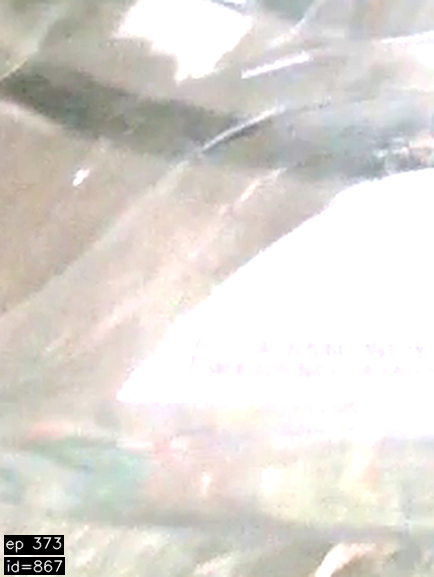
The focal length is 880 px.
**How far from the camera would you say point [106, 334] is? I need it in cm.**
9.6

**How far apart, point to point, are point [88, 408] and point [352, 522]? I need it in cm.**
3.0

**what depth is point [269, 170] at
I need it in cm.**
9.1

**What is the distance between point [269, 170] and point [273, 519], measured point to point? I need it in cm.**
3.7

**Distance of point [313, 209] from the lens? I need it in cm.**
9.1

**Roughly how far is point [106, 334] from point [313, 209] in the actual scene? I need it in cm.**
2.6

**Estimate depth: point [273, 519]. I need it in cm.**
9.9

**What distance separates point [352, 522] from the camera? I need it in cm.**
9.8

